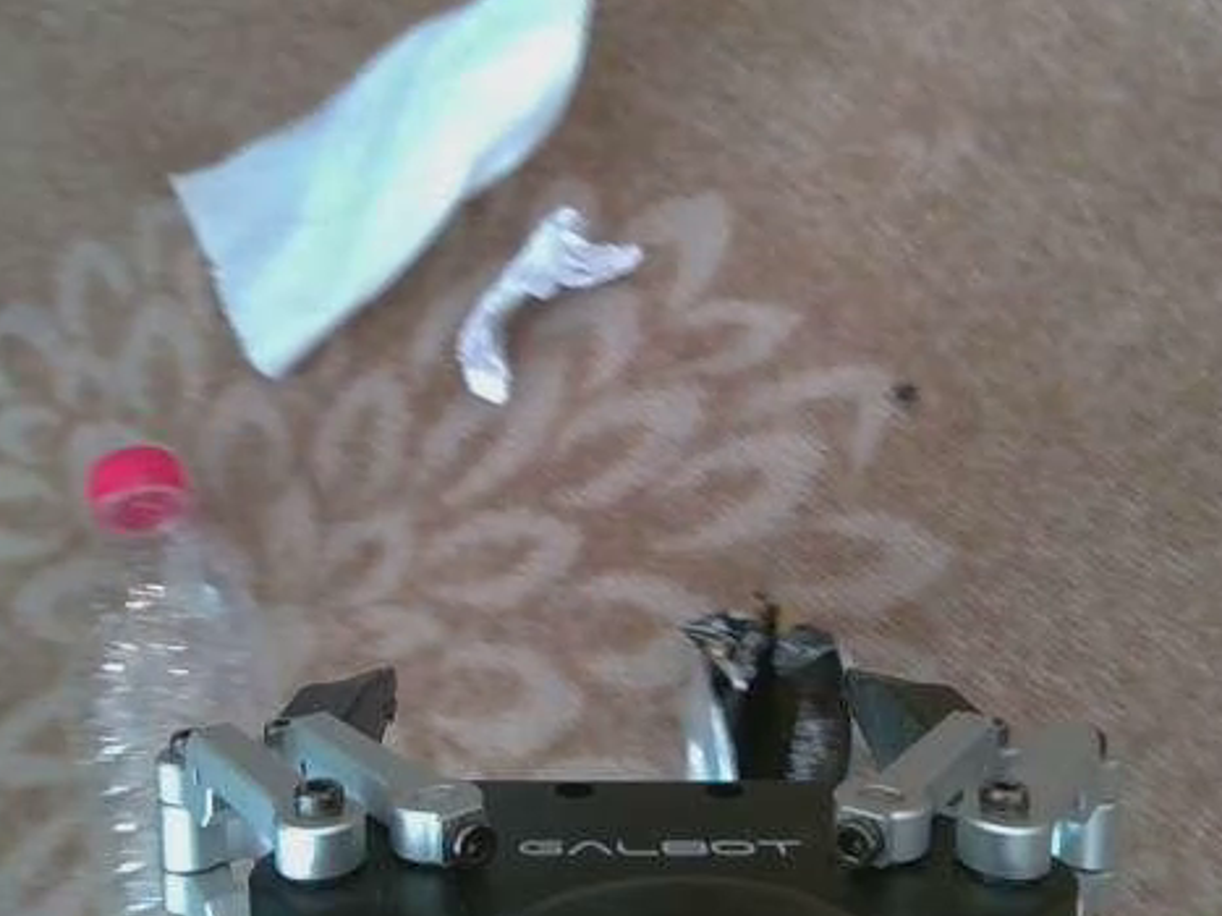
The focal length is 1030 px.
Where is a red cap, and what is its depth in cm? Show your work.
Position in the image: (137, 490)
Edge pixels: (85, 488), (189, 488)
Apparent size = 189 - 85 = 104 px
True size ≈ 3.3 cm
Depth = focal length · true size / apparent size = 1030 · 3.3 / 104 = 32.7 cm
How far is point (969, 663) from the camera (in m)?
0.308
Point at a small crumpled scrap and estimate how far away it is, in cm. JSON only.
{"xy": [548, 263], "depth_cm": 37.5}
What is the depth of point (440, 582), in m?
0.350
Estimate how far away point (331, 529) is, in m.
0.366
